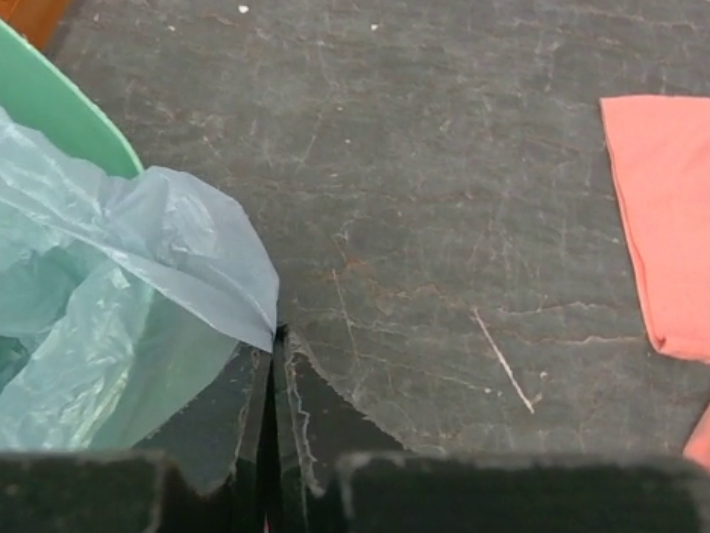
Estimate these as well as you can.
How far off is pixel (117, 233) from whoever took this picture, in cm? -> 13.1 cm from the camera.
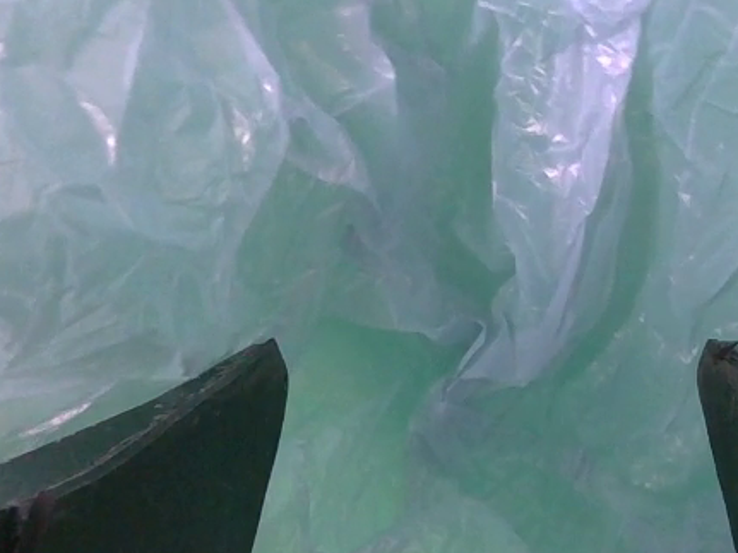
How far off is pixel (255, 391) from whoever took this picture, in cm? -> 13.7 cm from the camera.
